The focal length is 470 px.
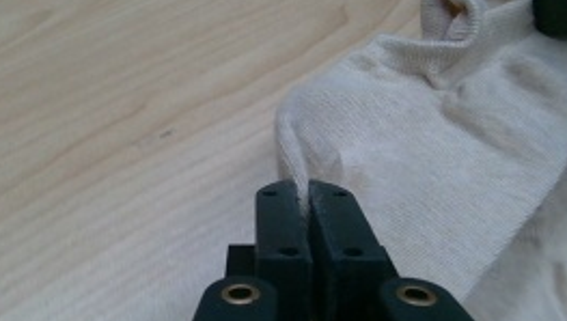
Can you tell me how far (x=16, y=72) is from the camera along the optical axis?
21.7 cm

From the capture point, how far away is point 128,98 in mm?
213

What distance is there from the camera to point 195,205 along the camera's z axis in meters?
0.180

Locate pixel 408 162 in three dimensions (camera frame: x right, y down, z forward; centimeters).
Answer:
(3.6, 0.1, 14.0)

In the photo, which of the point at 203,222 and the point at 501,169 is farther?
the point at 203,222

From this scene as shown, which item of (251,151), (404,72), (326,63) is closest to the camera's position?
(404,72)

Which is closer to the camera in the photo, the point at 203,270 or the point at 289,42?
the point at 203,270

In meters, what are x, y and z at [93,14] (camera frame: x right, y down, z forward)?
(-0.103, -0.079, 0.252)

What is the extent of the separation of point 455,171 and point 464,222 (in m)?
0.022

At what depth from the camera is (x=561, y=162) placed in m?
0.138

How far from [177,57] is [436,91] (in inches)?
5.05

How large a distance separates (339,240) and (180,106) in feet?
0.482

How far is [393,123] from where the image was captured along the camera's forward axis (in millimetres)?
155

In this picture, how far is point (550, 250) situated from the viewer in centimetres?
17.9

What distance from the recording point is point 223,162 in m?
0.195

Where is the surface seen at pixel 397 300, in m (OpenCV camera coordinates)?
(0.017, 0.021, 0.070)

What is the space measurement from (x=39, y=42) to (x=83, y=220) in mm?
115

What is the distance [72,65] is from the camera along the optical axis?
224 millimetres

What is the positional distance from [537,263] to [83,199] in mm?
173

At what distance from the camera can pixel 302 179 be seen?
0.128m

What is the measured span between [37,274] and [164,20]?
0.505 feet

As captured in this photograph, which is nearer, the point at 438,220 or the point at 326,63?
the point at 438,220

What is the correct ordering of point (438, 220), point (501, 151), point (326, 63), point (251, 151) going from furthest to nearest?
1. point (326, 63)
2. point (251, 151)
3. point (501, 151)
4. point (438, 220)
